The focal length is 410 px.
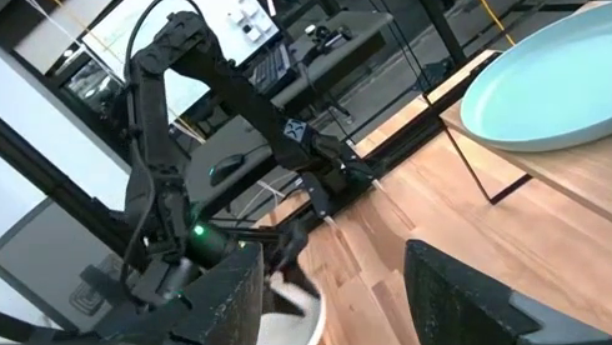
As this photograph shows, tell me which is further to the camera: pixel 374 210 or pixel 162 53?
pixel 374 210

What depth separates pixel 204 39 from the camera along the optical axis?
22.55 inches

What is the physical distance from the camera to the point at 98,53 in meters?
3.296

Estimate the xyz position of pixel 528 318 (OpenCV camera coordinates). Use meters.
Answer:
(0.036, 0.023, 0.064)

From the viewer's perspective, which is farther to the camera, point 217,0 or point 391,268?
point 217,0

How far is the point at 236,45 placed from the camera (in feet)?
10.699

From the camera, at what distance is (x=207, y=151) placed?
1.470m

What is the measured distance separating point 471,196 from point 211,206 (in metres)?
0.728

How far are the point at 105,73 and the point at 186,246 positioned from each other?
350.0 centimetres

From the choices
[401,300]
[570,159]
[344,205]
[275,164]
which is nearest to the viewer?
[570,159]

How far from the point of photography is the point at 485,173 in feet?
1.911

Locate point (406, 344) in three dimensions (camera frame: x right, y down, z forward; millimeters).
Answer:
(113, 193, 447)

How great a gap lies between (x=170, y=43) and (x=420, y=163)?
1.451 ft

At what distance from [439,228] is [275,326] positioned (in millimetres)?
278

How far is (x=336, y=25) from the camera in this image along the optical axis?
4.201 ft

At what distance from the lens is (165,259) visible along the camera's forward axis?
0.463 m

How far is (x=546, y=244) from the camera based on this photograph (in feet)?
1.428

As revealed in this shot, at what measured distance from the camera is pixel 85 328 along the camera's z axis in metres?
1.906

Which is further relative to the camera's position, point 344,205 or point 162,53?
point 344,205

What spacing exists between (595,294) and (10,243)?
2.151 meters

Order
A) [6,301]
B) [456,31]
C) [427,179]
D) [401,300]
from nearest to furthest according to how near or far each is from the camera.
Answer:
[401,300]
[427,179]
[6,301]
[456,31]

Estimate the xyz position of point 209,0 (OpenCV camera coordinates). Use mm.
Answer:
(-741, -1309, 3117)

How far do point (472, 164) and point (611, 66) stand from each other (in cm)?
27.3
